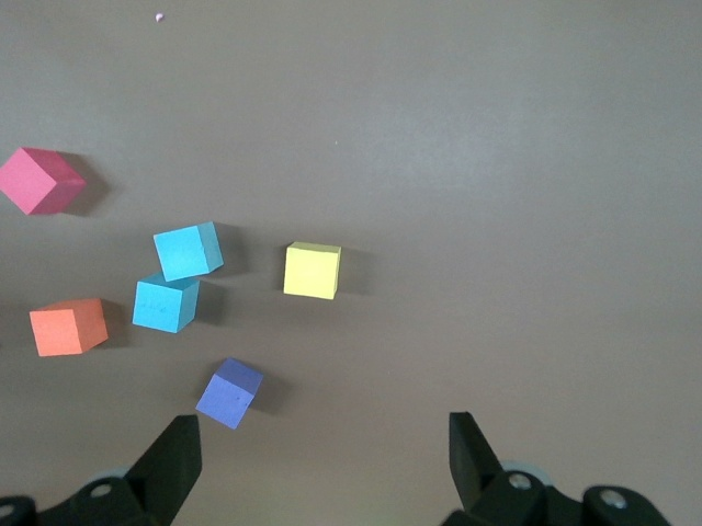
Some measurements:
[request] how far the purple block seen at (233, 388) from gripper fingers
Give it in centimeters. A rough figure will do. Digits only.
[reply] 43
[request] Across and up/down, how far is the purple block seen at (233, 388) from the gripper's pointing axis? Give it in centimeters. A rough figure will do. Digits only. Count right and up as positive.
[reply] (-14, -15)
